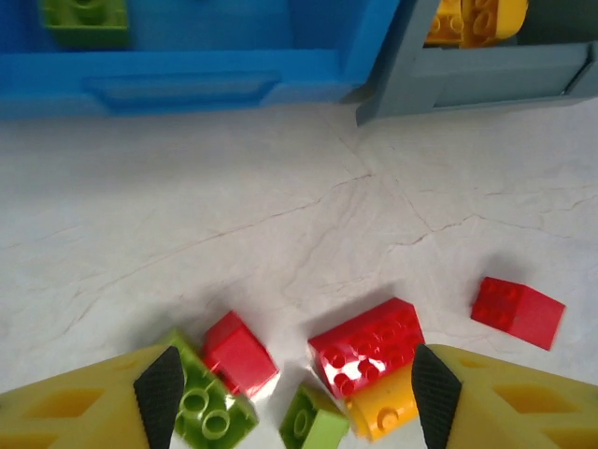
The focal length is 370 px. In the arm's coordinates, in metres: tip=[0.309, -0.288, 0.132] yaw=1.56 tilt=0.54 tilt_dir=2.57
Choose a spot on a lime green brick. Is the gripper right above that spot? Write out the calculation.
Lime green brick: pixel (79, 23)
Where the gripper would land: (230, 289)
Offset right in the image: about -0.068 m
Offset up in the image: about 0.122 m
Image right, in the arm's axes = (cos(yaw), sin(yaw)) = (cos(1.56), sin(1.56)) = (0.011, 1.000)
Image up, in the arm's axes = (-sin(yaw), cos(yaw)) = (-1.000, 0.011)
Move = offset right * image right + offset up * image up = -0.068 * (0.011, 1.000) + 0.122 * (-1.000, 0.011) = (-0.123, -0.067) m
Goal = tip + move = (0.309, -0.288) + (-0.123, -0.067) = (0.186, -0.355) m
Distance to move = sqrt((-0.123)^2 + (-0.067)^2) = 0.140 m
Lined up (within 0.02 m)? 0.140 >= 0.02, so no
